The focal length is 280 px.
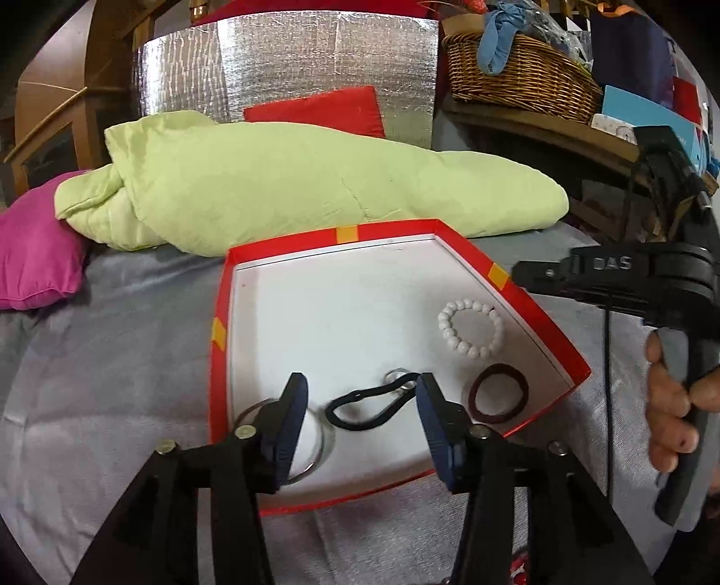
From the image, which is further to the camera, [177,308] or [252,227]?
[252,227]

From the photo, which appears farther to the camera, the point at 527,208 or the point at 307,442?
the point at 527,208

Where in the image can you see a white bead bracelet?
(470, 329)

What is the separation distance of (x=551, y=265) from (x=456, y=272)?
5.96 inches

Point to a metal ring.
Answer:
[322, 443]

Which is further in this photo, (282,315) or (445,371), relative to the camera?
(282,315)

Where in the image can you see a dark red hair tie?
[497,389]

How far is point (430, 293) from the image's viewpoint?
26.6cm

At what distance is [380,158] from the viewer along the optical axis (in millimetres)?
315

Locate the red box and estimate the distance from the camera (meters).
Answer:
(538, 311), 0.210 meters

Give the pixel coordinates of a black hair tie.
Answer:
[369, 407]

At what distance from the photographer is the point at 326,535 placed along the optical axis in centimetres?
11.4

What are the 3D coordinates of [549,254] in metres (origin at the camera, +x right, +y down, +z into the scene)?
(0.303, -0.086, 0.359)

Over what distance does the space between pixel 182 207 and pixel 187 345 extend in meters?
0.158

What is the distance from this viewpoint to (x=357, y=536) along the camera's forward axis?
11.4 centimetres

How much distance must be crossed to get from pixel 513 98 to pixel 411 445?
29.85 inches

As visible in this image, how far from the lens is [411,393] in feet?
0.587

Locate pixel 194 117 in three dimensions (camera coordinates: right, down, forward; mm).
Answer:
(-291, -337, 333)

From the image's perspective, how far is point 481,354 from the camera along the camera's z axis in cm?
20.3

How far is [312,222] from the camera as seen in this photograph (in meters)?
0.312

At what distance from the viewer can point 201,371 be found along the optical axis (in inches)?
7.83
